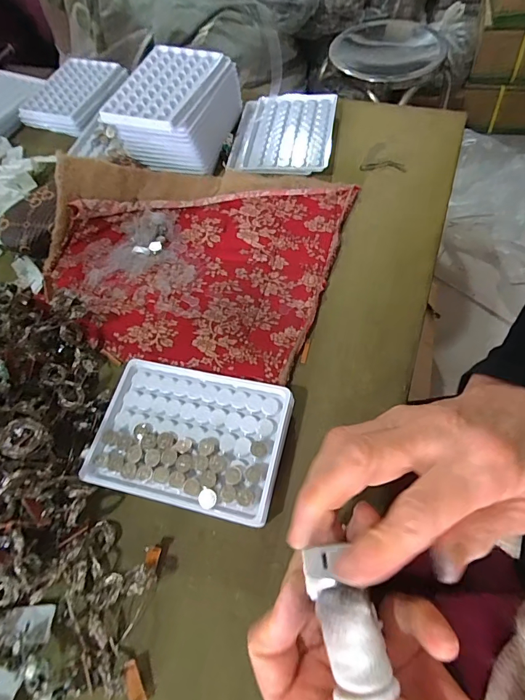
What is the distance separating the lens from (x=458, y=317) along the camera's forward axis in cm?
113.4

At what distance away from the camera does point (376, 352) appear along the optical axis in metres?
0.319

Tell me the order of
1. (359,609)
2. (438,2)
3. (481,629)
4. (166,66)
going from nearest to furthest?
(359,609)
(481,629)
(166,66)
(438,2)

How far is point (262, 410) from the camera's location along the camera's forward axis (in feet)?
0.923

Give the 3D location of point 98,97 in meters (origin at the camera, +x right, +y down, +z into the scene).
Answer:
(-0.213, -0.330, 0.511)

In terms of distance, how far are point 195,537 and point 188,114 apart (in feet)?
1.246

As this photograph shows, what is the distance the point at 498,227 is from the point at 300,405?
3.578 feet

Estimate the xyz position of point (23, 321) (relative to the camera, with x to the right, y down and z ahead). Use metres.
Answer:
(-0.199, -0.023, 0.326)

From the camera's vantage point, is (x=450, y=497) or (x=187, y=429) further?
(x=187, y=429)

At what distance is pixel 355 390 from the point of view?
1.006 ft

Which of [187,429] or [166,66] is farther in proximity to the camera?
[166,66]

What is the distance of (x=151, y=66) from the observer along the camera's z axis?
425 mm

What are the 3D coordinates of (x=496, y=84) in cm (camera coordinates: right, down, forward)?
(84.7, -95.8, 141.7)

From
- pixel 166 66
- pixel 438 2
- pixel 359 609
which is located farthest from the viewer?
pixel 438 2

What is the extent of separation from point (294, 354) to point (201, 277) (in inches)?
4.62

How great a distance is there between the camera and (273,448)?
27.2cm

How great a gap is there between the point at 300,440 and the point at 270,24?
148.4 cm

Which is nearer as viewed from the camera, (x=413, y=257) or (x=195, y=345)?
(x=195, y=345)

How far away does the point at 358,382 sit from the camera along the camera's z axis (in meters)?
0.309

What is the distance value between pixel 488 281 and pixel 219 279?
1114mm

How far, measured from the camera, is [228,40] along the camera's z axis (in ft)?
4.235

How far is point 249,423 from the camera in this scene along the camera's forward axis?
0.912 feet

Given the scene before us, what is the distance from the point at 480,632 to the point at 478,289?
1.119 metres
